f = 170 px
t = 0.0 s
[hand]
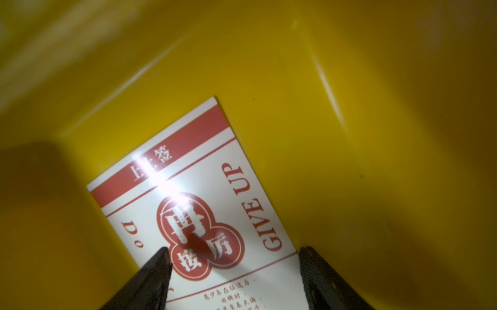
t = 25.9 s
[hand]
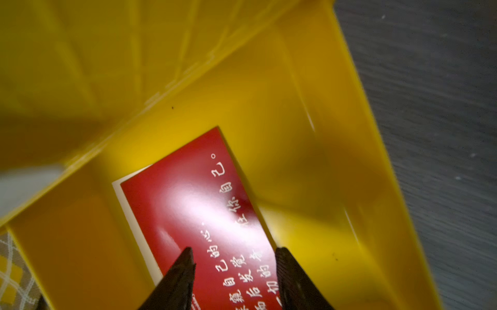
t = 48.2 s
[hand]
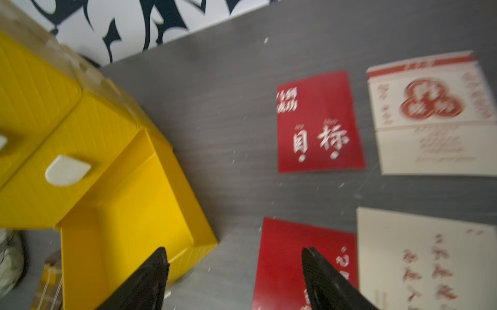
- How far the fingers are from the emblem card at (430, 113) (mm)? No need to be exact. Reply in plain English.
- The emblem card at (430, 113) lies roughly 251 mm from the fingertips.
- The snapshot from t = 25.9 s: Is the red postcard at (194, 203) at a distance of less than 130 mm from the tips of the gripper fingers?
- Yes
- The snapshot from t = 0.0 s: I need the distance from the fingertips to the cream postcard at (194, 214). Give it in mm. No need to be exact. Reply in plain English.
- Distance from the fingertips to the cream postcard at (194, 214): 33 mm.
